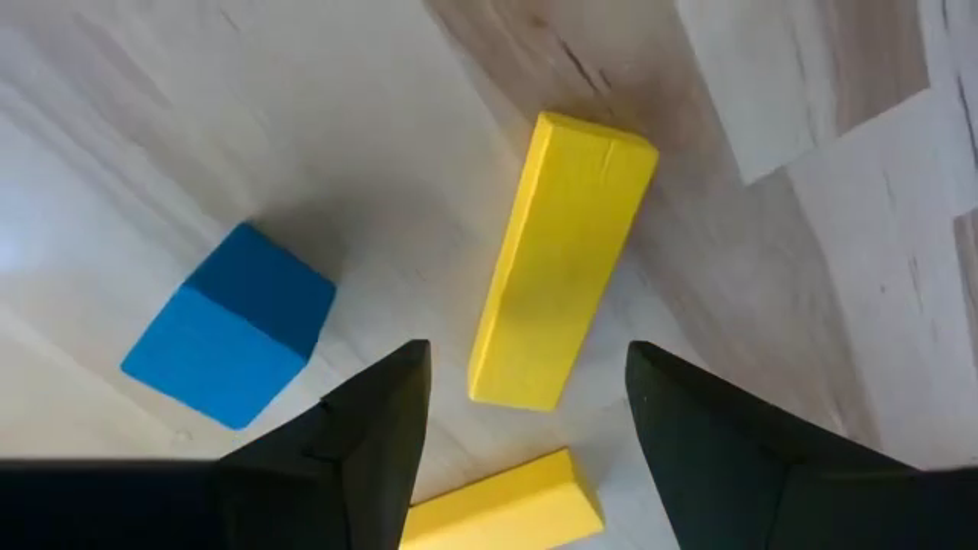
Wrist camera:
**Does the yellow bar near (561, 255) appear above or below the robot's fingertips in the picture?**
Above

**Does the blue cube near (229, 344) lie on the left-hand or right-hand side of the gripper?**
Left

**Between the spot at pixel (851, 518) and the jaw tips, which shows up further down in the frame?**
The spot at pixel (851, 518)

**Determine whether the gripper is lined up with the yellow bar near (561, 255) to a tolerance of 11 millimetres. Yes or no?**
No

